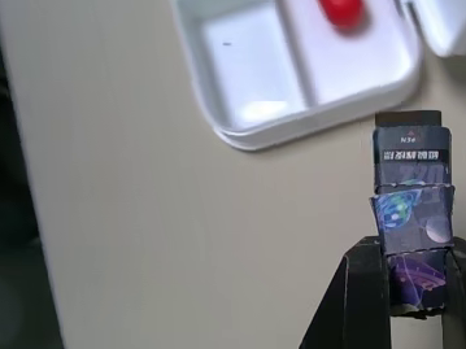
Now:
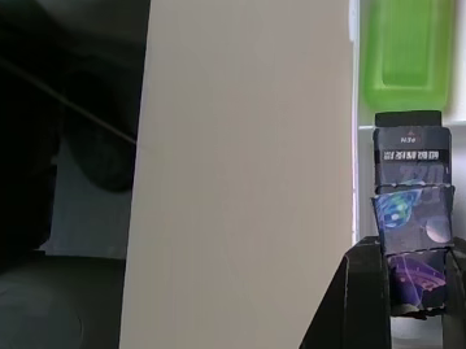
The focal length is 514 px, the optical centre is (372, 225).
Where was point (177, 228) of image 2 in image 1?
[60, 120]
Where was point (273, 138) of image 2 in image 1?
[117, 33]
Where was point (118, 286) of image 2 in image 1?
[38, 261]
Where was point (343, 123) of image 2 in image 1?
[168, 8]
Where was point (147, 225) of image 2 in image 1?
[34, 124]
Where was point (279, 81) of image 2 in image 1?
out of view
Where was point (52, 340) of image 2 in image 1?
out of view
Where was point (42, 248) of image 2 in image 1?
out of view
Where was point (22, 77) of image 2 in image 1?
out of view
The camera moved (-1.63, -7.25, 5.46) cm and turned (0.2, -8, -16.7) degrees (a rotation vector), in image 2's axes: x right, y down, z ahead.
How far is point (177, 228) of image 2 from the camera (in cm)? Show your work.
Match in image 1: (60, 120)
Lens distortion: small
Corrected for the turn = (60, 120) rotated by (-0.2, 8, 16.7) degrees = (189, 59)
Parallax in y = 59 − 228 = -169 px
Pixels from centre = 59 − 225 = -166 px
Depth = (focal length × move down − pixels from centre × move ahead) ÷ parallax = (514 × (-7.25) − (-166) × 5.46) ÷ (-169) = (-3726.5 − (-906.36)) ÷ (-169) = -2820.14 ÷ (-169) = 16.7 cm
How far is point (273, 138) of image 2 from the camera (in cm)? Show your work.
Match in image 1: (117, 33)
Lens distortion: small
Corrected for the turn = (117, 33) rotated by (-0.2, 8, 16.7) degrees = (261, -8)
Parallax in y = -8 − 138 = -146 px
Pixels from centre = -8 − 225 = -233 px
Depth = (focal length × move down − pixels from centre × move ahead) ÷ parallax = (514 × (-7.25) − (-233) × 5.46) ÷ (-146) = (-3726.5 − (-1272.18)) ÷ (-146) = -2454.32 ÷ (-146) = 16.8 cm
